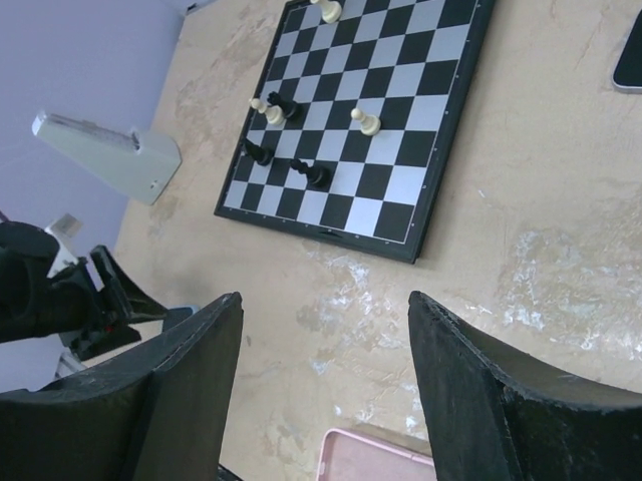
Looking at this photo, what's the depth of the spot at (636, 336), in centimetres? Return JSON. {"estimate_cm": 27.5}
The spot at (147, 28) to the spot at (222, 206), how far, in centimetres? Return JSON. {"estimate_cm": 54.3}
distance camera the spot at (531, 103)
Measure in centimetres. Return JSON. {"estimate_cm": 36.3}
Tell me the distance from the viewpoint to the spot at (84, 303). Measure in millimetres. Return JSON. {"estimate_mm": 474}
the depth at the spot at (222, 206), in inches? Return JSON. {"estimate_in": 22.9}
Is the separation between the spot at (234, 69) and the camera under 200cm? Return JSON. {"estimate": true}
